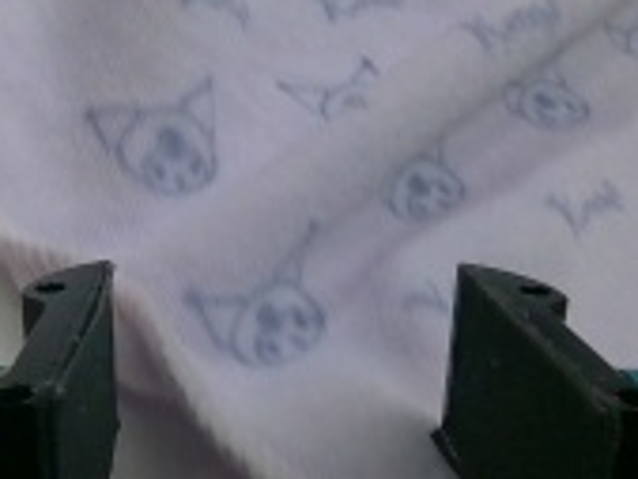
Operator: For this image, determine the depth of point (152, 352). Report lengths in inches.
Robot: 4.5 in
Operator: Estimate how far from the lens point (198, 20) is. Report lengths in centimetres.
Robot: 18.6 cm
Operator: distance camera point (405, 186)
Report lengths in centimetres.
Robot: 17.8 cm
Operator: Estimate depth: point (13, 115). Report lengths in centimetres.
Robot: 15.9 cm
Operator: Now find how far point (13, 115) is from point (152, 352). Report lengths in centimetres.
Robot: 7.1 cm
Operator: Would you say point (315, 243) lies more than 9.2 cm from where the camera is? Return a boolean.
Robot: true
